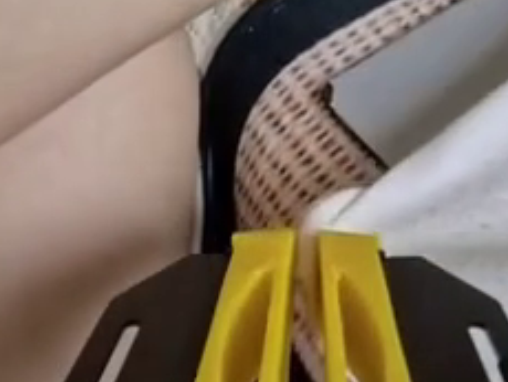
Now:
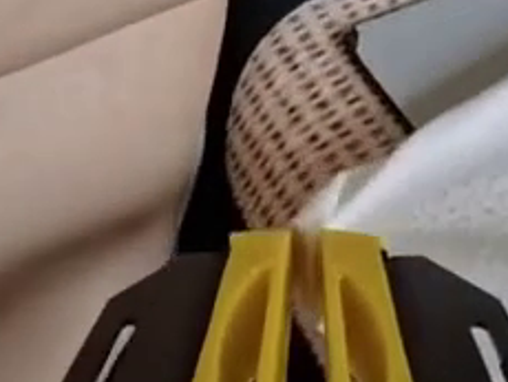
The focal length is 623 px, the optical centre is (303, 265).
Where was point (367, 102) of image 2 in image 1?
[347, 151]
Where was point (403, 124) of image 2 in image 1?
[379, 164]
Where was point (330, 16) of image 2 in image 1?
[308, 75]
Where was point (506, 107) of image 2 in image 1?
[481, 123]
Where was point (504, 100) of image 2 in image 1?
[478, 117]
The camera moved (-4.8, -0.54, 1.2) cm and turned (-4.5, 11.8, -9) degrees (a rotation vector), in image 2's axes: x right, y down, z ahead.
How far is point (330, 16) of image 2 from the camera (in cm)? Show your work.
In image 1: (308, 75)
Lens distortion: too large to triangulate
Estimated depth ~ 27.2 cm
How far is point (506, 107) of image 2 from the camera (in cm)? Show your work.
In image 1: (481, 123)
Lens distortion: too large to triangulate
Estimated depth ~ 22.8 cm
